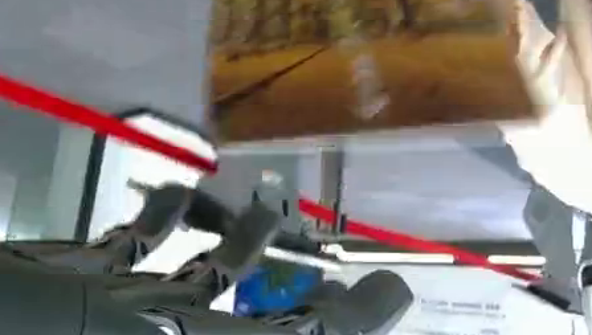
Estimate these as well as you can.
Input: closer one? the point at (x=133, y=113) / the point at (x=321, y=211)
Output: point at (x=321, y=211)
Input: What distance separates the point at (x=321, y=211) from the point at (x=40, y=50), in meters?
Output: 1.81
Input: How do the point at (x=253, y=182) and the point at (x=48, y=29) compare, which is closer to the camera?
Output: point at (x=253, y=182)
Input: How far does the camera sit from the point at (x=40, y=50), in meters?
Output: 2.78
Input: How far is the point at (x=186, y=113) from me, looking through this camera, in meters?
Output: 3.49
Input: Give me the range from the camera to the point at (x=106, y=56). Measure in meters.
Output: 2.77
Input: Estimate how far the point at (x=253, y=182) lies from the point at (x=48, y=29) in the physical scene. Measure in meters.
Output: 1.71
